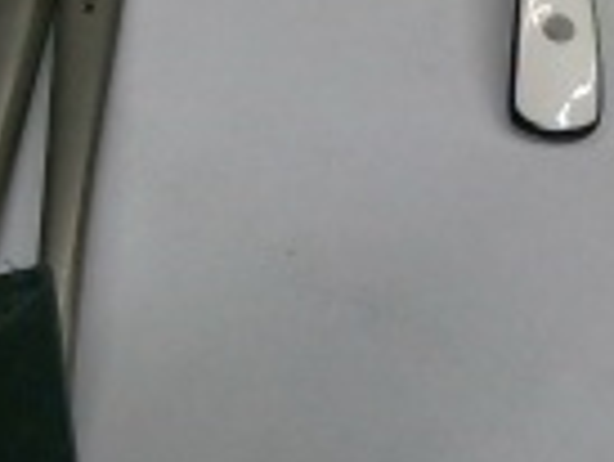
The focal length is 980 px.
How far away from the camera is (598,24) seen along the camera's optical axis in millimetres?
199

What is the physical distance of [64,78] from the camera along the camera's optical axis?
0.183m

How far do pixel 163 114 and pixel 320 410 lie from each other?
0.067 m

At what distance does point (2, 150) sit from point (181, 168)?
0.029 m

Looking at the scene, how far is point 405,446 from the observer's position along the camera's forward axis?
140 millimetres

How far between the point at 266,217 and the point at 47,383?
87 mm

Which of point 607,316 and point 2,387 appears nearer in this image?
point 2,387

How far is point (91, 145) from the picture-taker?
17.5 centimetres

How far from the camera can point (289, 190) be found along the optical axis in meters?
0.170

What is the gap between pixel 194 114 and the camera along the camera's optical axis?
0.182 m

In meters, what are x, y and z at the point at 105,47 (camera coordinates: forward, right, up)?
(0.189, -0.037, 0.034)

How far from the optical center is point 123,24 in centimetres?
19.7

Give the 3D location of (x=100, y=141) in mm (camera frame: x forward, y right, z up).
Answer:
(178, -35, 16)

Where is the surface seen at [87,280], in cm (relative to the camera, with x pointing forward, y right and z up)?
(15.9, -3.3, -0.8)

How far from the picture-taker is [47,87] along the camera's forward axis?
0.610 feet

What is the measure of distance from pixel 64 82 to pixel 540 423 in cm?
10.3

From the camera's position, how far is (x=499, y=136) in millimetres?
178

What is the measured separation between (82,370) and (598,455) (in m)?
0.077
